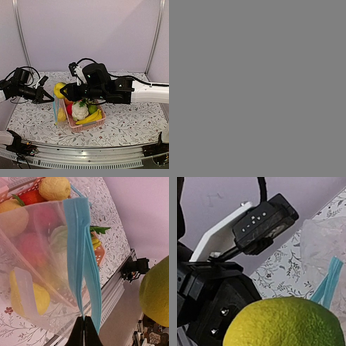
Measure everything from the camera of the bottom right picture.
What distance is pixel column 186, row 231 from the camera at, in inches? I'd estimate 21.5 in.
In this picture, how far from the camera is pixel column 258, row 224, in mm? I'd say 180 mm.
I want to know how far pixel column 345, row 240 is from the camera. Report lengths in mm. Close to 528 mm.
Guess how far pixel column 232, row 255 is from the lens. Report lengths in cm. Pixel column 232, row 255 sits about 20.4 cm away.
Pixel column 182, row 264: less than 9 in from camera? Yes
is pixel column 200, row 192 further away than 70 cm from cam No
